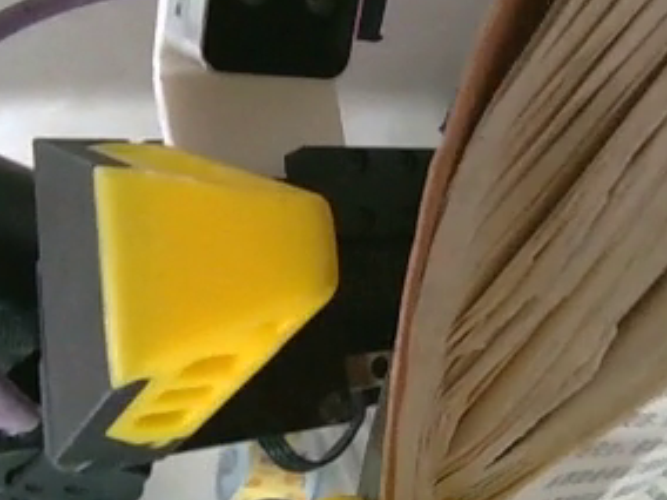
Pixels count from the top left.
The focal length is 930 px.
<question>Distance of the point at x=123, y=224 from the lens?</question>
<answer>Somewhere near 13.8 centimeters.</answer>
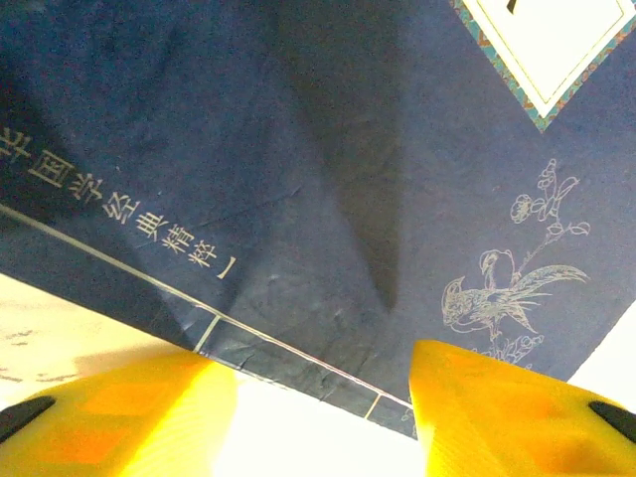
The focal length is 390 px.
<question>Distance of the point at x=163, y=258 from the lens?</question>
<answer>Somewhere near 7.1 centimeters.</answer>
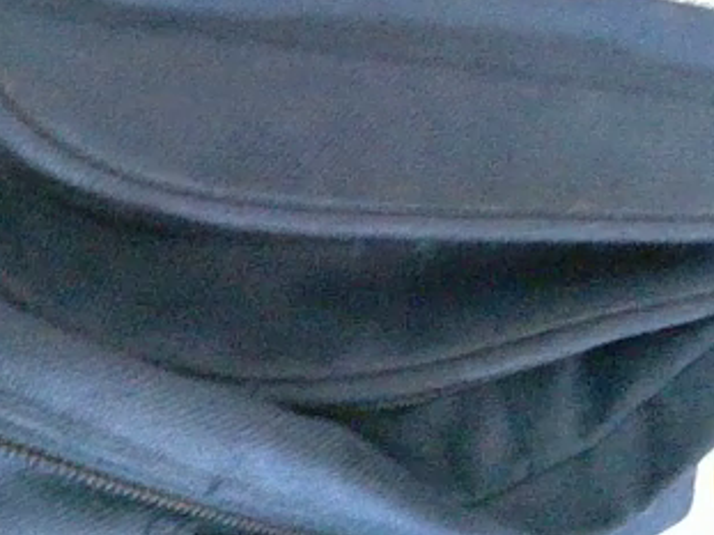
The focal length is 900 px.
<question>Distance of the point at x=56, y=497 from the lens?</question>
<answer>Somewhere near 13.9 centimeters.</answer>
